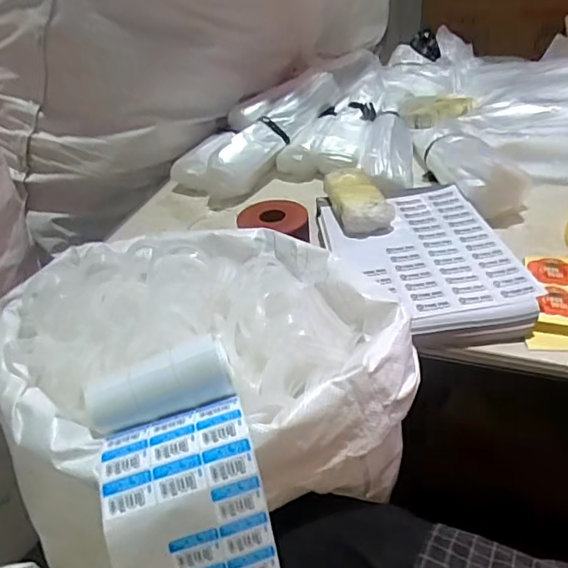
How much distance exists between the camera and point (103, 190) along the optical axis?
1.003 m

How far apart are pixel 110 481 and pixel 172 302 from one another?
0.605 ft

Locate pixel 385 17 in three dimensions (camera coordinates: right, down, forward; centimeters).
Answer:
(21.7, -57.0, 113.2)

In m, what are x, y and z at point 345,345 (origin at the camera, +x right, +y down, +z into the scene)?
(0.056, 0.056, 0.482)

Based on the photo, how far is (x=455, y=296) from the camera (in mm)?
593

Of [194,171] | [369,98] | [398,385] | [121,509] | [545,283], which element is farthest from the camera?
[369,98]

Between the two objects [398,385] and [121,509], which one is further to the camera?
[398,385]

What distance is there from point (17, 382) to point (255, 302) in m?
0.227

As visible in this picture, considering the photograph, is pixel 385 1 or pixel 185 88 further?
pixel 385 1

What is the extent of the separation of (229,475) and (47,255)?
2.555ft

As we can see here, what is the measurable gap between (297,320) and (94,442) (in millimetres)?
191

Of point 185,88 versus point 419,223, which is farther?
point 185,88

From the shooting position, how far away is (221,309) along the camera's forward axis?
555 millimetres

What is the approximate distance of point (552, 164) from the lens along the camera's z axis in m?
0.835

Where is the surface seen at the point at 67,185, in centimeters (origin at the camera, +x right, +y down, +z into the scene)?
(-40.0, -18.2, 97.7)

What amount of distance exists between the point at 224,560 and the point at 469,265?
0.428 m

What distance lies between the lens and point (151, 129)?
1005 mm

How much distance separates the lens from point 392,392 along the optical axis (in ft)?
1.426

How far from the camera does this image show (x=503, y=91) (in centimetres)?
101.2

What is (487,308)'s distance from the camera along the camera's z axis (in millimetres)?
574

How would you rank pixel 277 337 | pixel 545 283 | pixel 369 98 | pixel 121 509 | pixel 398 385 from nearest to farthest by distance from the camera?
pixel 121 509 → pixel 398 385 → pixel 277 337 → pixel 545 283 → pixel 369 98

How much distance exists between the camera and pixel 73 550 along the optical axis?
0.549m

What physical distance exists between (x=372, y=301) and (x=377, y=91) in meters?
0.697
